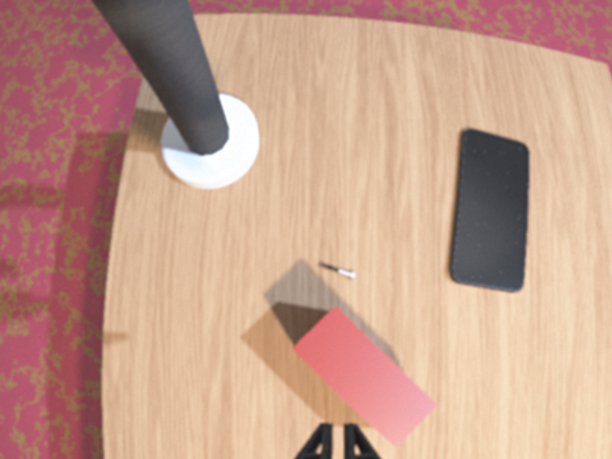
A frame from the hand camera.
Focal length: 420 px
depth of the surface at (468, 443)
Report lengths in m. 0.324
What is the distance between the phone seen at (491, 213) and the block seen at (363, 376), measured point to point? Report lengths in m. 0.199
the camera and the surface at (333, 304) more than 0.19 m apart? yes
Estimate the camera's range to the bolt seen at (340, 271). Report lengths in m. 0.356
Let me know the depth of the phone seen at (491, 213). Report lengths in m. 0.367
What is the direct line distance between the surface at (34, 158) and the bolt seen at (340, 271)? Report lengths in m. 1.159
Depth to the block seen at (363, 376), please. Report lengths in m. 0.277
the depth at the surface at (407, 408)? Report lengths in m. 0.271
